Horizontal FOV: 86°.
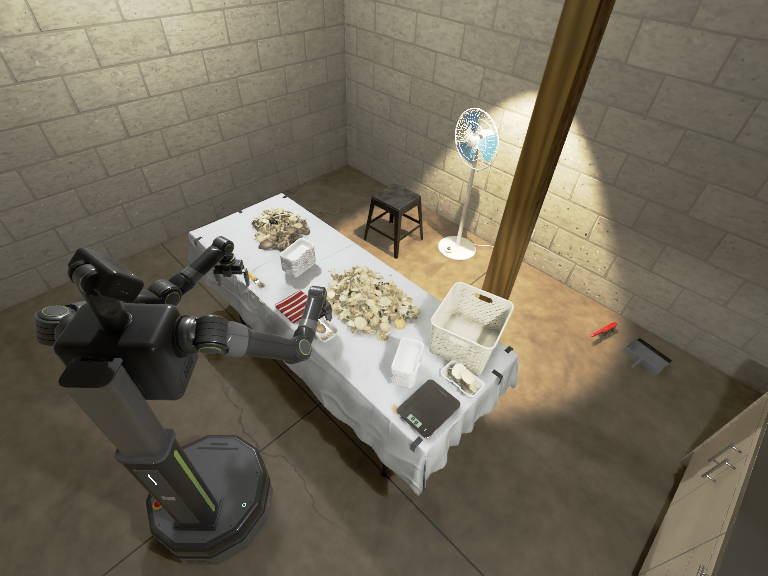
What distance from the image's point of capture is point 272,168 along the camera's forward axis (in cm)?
391.4

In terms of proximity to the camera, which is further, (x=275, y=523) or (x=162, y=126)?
(x=162, y=126)

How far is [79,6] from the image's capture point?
7.810ft

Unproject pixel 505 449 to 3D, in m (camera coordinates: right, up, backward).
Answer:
(0.684, -0.909, -2.334)

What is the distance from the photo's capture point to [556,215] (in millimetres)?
3097

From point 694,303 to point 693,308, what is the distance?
0.039 meters

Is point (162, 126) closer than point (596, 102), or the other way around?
point (596, 102)

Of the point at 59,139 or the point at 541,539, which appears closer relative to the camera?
the point at 541,539

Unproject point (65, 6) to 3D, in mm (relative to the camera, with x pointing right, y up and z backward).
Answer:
(-1797, 1588, -2339)

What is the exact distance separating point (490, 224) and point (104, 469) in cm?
315.1

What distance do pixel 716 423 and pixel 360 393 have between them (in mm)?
2283

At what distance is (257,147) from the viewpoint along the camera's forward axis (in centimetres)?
368.2

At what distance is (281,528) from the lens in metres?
2.006

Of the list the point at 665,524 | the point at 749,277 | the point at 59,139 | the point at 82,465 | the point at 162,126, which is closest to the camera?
the point at 665,524

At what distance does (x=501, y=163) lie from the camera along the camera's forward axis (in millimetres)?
3217

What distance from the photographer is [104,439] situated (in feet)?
7.491

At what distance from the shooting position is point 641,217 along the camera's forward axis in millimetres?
2676

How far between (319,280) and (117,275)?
1192 mm

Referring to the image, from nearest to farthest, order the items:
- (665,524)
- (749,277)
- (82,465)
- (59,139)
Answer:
(665,524) → (82,465) → (749,277) → (59,139)

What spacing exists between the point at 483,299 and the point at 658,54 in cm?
163.5

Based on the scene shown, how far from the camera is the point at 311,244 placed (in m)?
2.179

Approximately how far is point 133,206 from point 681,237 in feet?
12.547

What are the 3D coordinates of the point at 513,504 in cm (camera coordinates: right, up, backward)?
(66.4, -111.1, -212.7)
